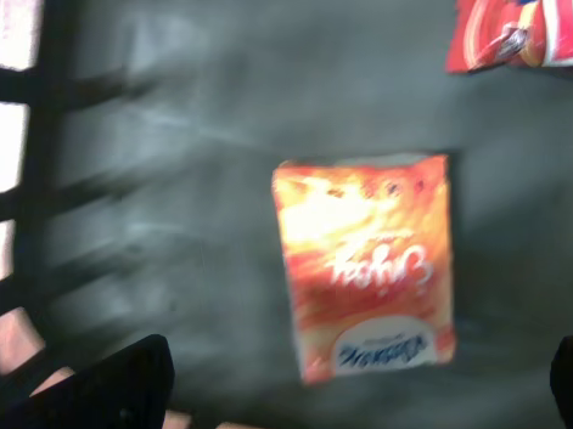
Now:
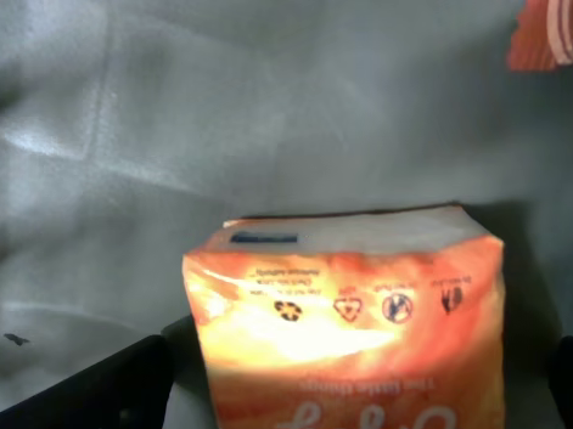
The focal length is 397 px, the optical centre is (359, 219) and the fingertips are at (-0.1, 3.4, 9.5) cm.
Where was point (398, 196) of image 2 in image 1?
[386, 146]
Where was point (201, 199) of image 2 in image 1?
[264, 153]
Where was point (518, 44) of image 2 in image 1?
[450, 57]
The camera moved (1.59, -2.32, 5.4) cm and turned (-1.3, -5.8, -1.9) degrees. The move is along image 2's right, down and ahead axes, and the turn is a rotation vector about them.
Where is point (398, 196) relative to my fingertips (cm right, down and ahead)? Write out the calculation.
In image 1: (386, 146)
Lens distortion: small
With the camera's turn undone = (386, 146) rotated by (1.3, 5.8, 1.9) degrees = (430, 137)
Shift in y = 137 - 196 = -59 px
Pixels from centre = 137 - 219 = -82 px
Depth = (focal length × move down - pixels from centre × move ahead) / shift = (397 × (-2.32) - (-82) × 5.4) / (-59) = (-921.04 - (-442.8)) / (-59) = -478.24 / (-59) = 8.1 cm
Right of the camera = (x - centre x) × depth / focal length = (398 - 359) × 8.1 / 397 = 0.8 cm
Down from the camera = (y - centre y) × depth / focal length = (196 - 219) × 8.1 / 397 = -0.5 cm
From the fingertips = (right, down, depth) - fingertips = (0.8, -0.5, 8.1) - (-0.1, 3.4, 9.5) = (0.9, -3.9, -1.4) cm
If I closed now, would that point be between the fingertips? no
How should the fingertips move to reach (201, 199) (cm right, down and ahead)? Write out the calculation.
In image 1: (264, 153)
Lens distortion: small
With the camera's turn undone = (264, 153) rotated by (1.3, 5.8, 1.9) degrees = (308, 143)
Shift in x = 308 - 201 = 107 px
Pixels from centre = 308 - 359 = -51 px
Depth = (focal length × move right - pixels from centre × move ahead) / shift = (397 × 1.59 - (-51) × 5.4) / 107 = (631.23 - (-275.4)) / 107 = 906.63 / 107 = 8.5 cm
Right of the camera = (x - centre x) × depth / focal length = (201 - 359) × 8.5 / 397 = -3.4 cm
Down from the camera = (y - centre y) × depth / focal length = (199 - 219) × 8.5 / 397 = -0.4 cm
From the fingertips = (right, down, depth) - fingertips = (-3.4, -0.4, 8.5) - (-0.1, 3.4, 9.5) = (-3.3, -3.8, -1.0) cm
If I closed now, would that point be between the fingertips? no
